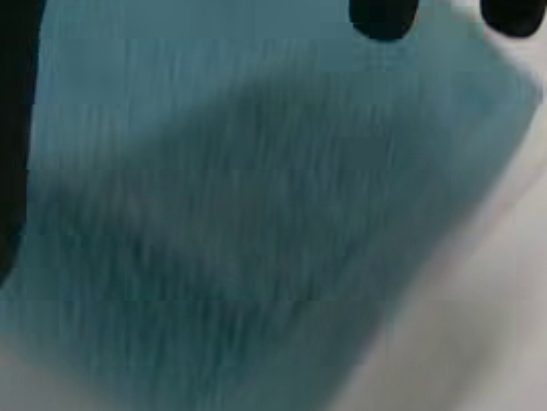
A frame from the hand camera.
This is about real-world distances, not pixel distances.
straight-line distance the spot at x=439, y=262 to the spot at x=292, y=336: 59 millimeters.
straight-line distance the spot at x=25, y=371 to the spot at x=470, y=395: 110 millimeters.
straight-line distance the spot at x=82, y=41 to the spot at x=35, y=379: 94 millimeters.
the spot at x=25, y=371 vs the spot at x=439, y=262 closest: The spot at x=25, y=371.
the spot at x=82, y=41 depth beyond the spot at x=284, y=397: 33 millimeters.
